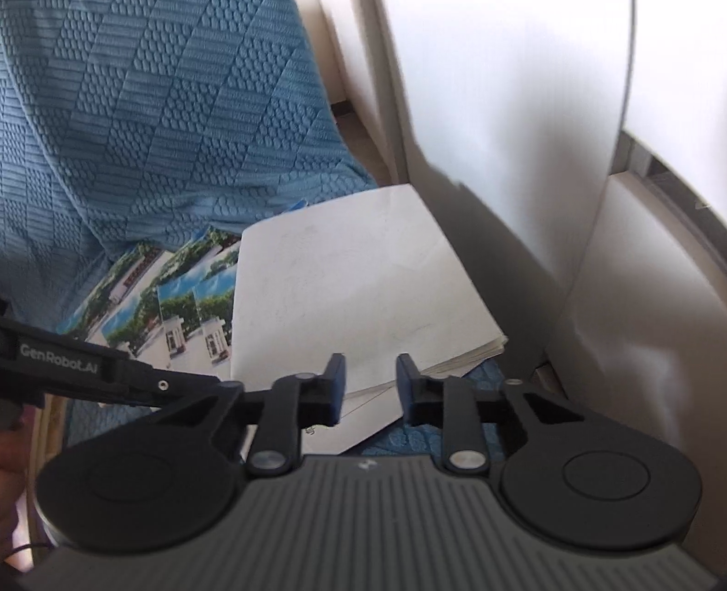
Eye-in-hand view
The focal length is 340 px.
Taking the spot at (306, 380) as the reference, the smooth pale wall panel at (524, 134) is farther away by 3.8 inches.
The distance from the spot at (352, 405) to the spot at (306, 380) is 3.4 inches.
The distance between the lens and the spot at (145, 293) is 11.7 inches.
